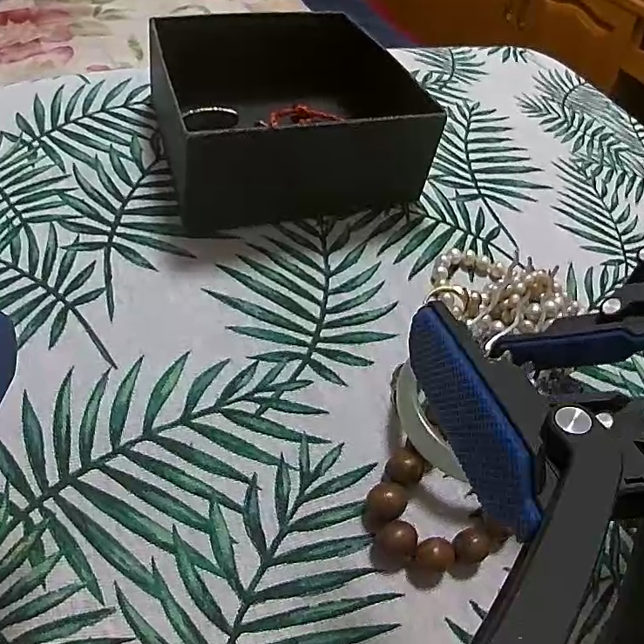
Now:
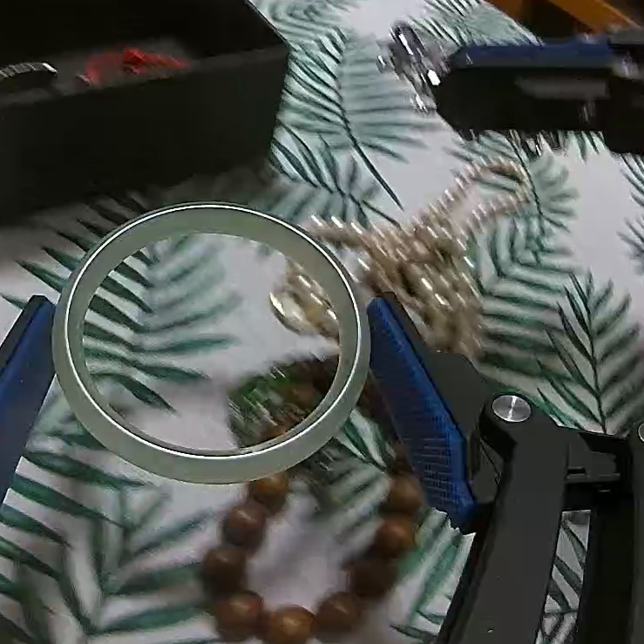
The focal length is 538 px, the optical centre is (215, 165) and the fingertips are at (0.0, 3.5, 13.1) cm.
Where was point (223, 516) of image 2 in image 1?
[387, 467]
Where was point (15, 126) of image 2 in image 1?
[226, 154]
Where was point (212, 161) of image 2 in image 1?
[378, 199]
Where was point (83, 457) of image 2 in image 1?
[271, 416]
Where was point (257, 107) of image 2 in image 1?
[418, 159]
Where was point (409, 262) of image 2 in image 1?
[526, 290]
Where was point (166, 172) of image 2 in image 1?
[339, 205]
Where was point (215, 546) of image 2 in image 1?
[380, 486]
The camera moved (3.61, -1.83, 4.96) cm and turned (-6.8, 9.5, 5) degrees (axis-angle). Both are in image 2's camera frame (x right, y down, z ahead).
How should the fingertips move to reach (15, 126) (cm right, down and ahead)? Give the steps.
Same point in image 1: (226, 154)
Lens distortion: too large to triangulate
Depth by eye ≈ 16.9 cm
Right of the camera ≈ -6.6 cm
Down from the camera ≈ -1.3 cm
From the fingertips = (right, down, depth) − fingertips = (-6.6, -1.3, 16.9) − (0.0, 3.5, 13.1) = (-6.6, -4.8, 3.8) cm
Would the fingertips close on that exact spot? no
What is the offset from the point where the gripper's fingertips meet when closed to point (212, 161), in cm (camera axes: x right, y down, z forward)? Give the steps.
Same point in image 1: (378, 199)
Lens distortion: too large to triangulate
Depth by eye ≈ 22.1 cm
Right of the camera = (x − centre x) × depth ÷ focal length = (212 − 215) × 22.1 ÷ 538 = -0.1 cm
Down from the camera = (y − centre y) × depth ÷ focal length = (161 − 165) × 22.1 ÷ 538 = -0.2 cm
From the fingertips = (right, down, depth) − fingertips = (-0.1, -0.2, 22.1) − (0.0, 3.5, 13.1) = (-0.1, -3.7, 9.0) cm
Would the fingertips close on that exact spot? no
